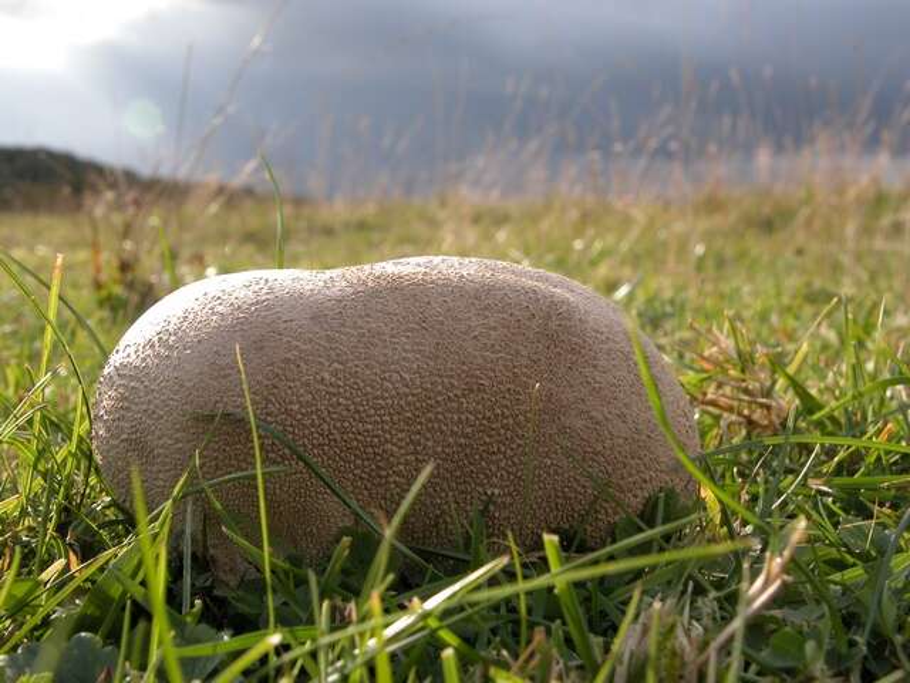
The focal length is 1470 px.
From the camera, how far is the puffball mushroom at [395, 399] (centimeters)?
36 centimetres
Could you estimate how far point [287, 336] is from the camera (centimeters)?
36 centimetres
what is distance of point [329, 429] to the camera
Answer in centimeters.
36 centimetres
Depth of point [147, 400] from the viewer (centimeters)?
37 centimetres
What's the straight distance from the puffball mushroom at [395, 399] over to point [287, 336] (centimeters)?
3 centimetres
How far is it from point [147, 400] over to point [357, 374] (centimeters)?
5 centimetres
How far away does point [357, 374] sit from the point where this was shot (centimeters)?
36 centimetres
